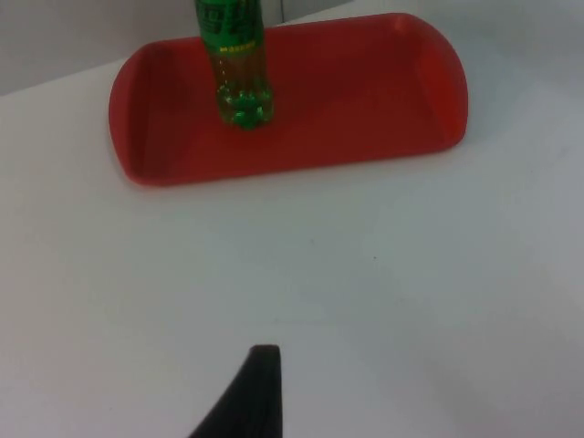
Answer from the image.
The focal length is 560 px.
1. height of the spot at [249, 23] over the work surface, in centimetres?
12.5
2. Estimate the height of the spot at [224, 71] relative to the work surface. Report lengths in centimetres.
7.5
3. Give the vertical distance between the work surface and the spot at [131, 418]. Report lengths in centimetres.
0.0
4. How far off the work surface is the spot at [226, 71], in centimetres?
7.6
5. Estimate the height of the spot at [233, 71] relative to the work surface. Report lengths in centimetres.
7.6
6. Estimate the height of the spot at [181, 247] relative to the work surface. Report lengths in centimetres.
0.0
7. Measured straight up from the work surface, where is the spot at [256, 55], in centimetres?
8.8
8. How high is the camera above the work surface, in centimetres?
39.9
